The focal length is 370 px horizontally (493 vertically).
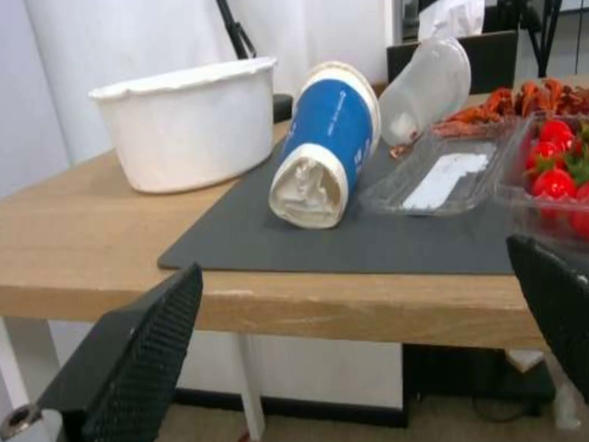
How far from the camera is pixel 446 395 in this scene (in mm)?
1094

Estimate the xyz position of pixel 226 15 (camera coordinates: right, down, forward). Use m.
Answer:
(-0.137, -0.313, 0.766)

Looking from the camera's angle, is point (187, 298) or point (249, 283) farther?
point (249, 283)

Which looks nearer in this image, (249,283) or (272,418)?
(249,283)

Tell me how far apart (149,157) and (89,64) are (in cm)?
75.4

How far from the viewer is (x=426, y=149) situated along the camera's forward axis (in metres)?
0.413

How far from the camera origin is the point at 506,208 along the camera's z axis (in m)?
0.231

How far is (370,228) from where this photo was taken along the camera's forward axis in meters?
0.289

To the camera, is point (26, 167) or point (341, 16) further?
point (26, 167)

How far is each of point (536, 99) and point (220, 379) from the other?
115.5 centimetres

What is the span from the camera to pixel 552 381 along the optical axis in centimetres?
103.3

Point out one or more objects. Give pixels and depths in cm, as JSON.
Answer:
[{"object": "translucent plastic cup", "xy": [426, 89], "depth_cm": 46.1}, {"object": "blue white-lidded cup", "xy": [327, 153], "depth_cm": 28.5}]

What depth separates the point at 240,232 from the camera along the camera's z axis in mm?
325

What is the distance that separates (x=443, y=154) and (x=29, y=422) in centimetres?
39.0

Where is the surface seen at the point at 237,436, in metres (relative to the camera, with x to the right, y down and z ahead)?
(-0.182, 0.519, 1.192)

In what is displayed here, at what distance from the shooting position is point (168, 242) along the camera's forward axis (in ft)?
1.106

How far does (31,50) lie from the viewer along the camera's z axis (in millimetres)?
991

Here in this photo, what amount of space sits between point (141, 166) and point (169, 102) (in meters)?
0.079
